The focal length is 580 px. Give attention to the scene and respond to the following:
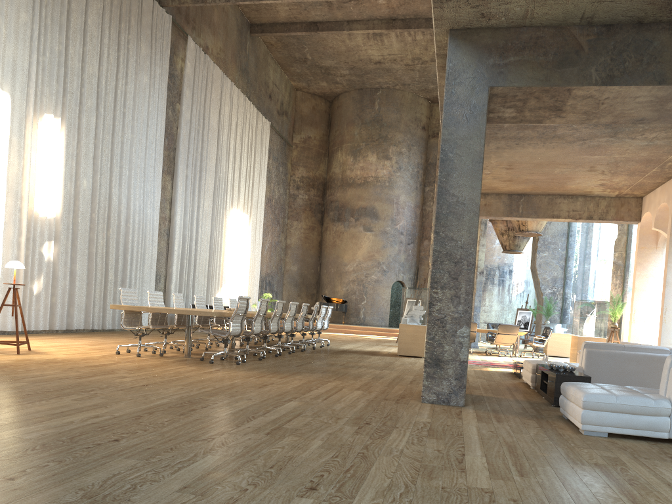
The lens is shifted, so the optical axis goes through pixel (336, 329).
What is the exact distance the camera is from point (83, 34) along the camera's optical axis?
12.5 metres

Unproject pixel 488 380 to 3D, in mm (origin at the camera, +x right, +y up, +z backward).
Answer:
(2345, -773, -8865)

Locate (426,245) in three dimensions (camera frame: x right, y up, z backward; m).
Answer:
(4.53, 4.23, -28.76)

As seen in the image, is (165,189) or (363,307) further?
(363,307)

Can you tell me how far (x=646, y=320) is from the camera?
12687mm

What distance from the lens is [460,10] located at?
5.54 metres

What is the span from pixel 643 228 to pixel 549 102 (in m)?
7.92

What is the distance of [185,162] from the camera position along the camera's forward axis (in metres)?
17.3

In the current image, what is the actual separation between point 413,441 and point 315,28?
21.1 metres

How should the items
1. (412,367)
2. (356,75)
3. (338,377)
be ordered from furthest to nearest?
(356,75)
(412,367)
(338,377)

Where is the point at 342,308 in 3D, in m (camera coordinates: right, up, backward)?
(0.31, 0.97, -26.36)

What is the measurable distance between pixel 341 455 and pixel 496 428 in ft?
6.05

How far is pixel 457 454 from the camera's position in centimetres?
380

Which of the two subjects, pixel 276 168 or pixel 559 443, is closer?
pixel 559 443

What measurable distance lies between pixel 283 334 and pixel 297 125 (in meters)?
13.3

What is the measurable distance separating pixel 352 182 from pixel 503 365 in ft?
57.8

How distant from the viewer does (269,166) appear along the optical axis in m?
25.2

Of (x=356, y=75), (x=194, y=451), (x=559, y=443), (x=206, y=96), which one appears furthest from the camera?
(x=356, y=75)

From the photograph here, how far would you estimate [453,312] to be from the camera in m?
5.94

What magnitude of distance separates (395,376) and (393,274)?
19.5m

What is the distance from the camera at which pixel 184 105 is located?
16968 millimetres

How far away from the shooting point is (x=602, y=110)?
20.5ft

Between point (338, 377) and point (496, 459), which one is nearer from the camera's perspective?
point (496, 459)
